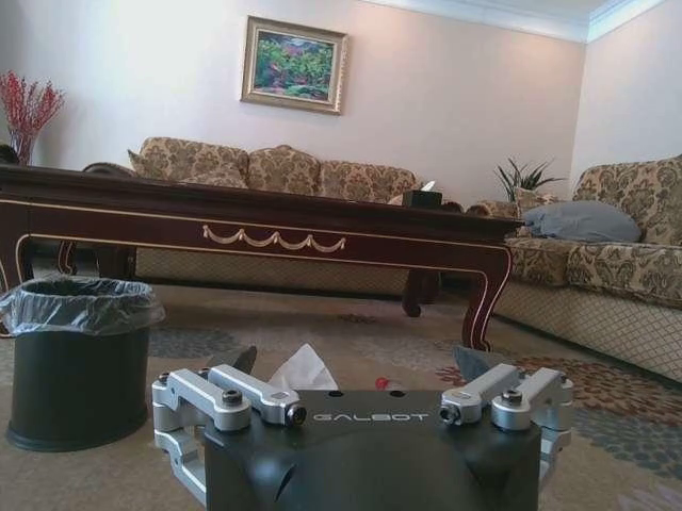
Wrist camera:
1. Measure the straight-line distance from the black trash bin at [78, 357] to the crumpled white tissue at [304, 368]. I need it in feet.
1.5
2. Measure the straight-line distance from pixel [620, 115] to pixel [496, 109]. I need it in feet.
3.1
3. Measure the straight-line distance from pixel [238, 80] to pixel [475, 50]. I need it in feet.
6.7
